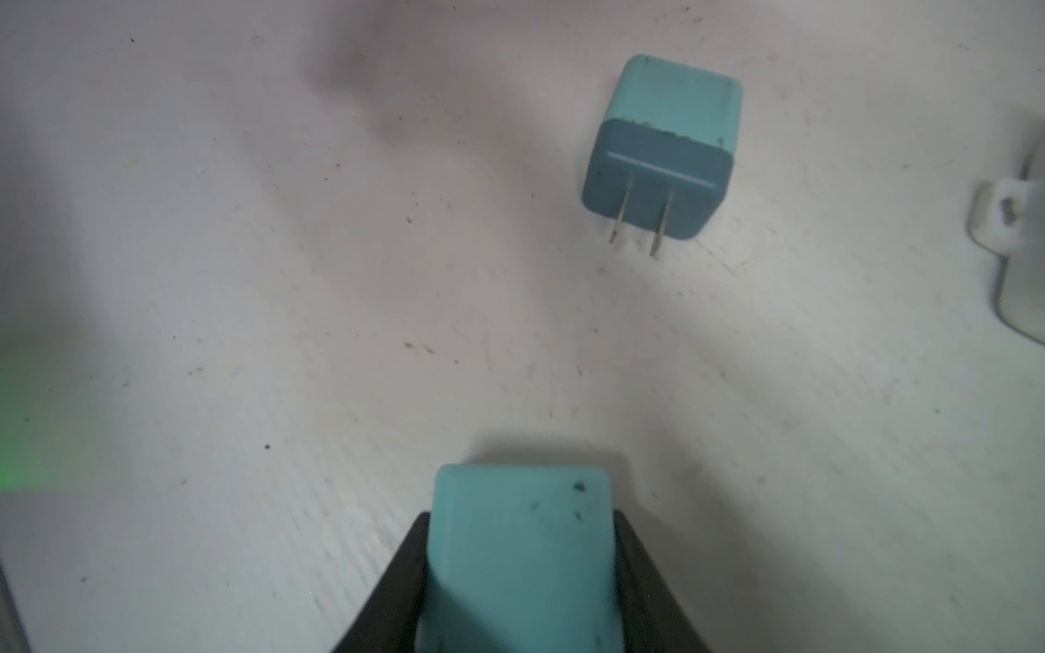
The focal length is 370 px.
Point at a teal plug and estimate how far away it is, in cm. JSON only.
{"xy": [665, 143], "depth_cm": 10.8}
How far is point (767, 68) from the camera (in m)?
0.155
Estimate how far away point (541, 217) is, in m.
0.131
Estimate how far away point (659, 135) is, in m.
0.109
